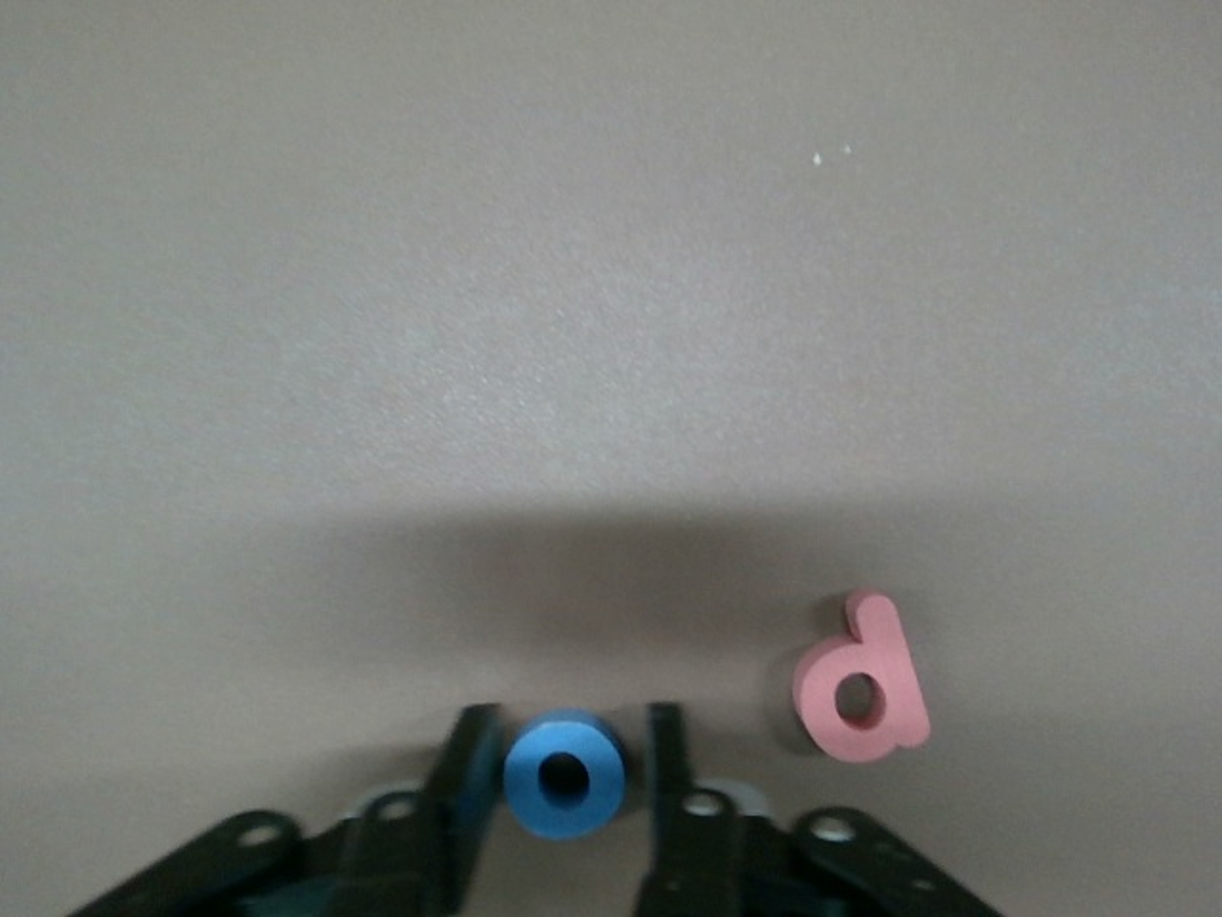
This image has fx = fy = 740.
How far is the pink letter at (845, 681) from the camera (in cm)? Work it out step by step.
Physical size ≈ 2.6 cm
Endpoints: (795, 696), (912, 662)
Apparent size = √((912 - 795)² + (696 - 662)²) = 122 px
Distance from the camera = focal length × physical size / apparent size = 740 × 2.6 / 122 = 15.8 cm
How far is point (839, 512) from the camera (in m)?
0.16
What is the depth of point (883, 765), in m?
0.16
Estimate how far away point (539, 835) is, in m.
0.16
